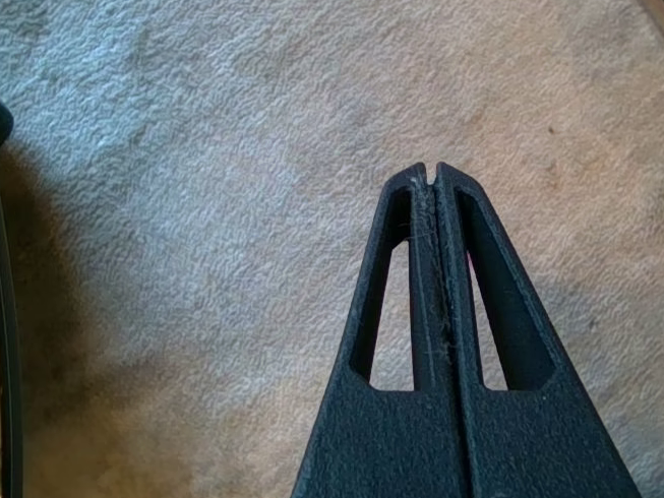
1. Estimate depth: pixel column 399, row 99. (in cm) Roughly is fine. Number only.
64
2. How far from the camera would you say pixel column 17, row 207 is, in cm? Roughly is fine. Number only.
66
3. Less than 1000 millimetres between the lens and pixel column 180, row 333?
yep
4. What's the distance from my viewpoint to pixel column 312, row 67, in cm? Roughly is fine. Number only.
64
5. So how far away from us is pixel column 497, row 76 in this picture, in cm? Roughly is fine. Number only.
63
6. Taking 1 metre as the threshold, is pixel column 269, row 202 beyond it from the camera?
nope
